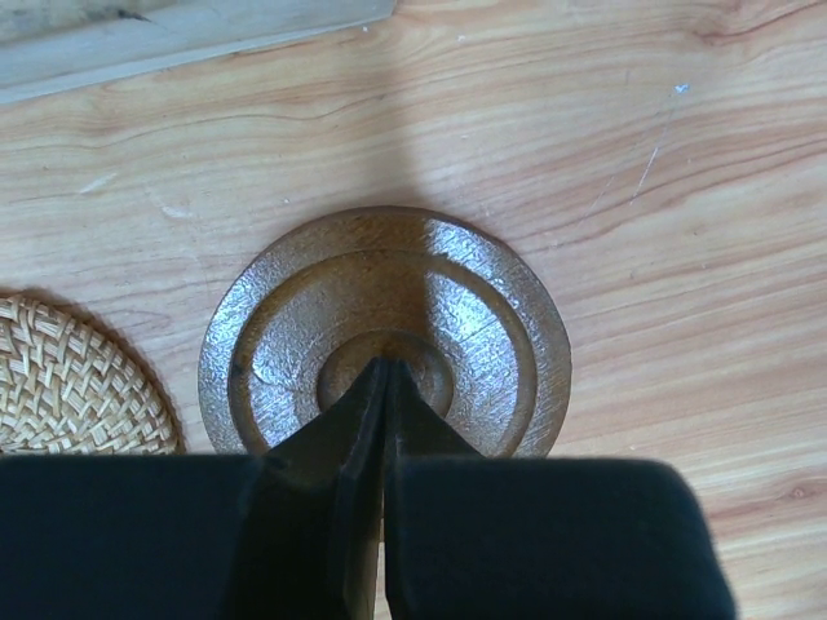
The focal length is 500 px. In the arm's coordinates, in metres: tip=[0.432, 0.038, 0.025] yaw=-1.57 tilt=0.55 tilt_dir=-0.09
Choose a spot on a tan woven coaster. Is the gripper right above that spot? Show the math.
Tan woven coaster: at (75, 397)
Going straight down, the gripper lands at: (387, 363)
Gap right in the picture ≈ -0.092 m
Gap up in the picture ≈ -0.006 m
Picture right, in the arm's axes = (cos(yaw), sin(yaw)) = (cos(-1.57), sin(-1.57)) = (0.001, -1.000)
Picture up, in the arm's axes = (-sin(yaw), cos(yaw)) = (1.000, 0.001)
Move = gap right · picture right + gap up · picture up = -0.092 · (0.001, -1.000) + (-0.006) · (1.000, 0.001) = (-0.006, 0.092) m
Goal = tip + move = (0.432, 0.038) + (-0.006, 0.092) = (0.426, 0.130) m
Distance to move = √((-0.006)² + 0.092²) = 0.092 m
Lined up (within 0.02 m)? 0.092 ≥ 0.02, so no
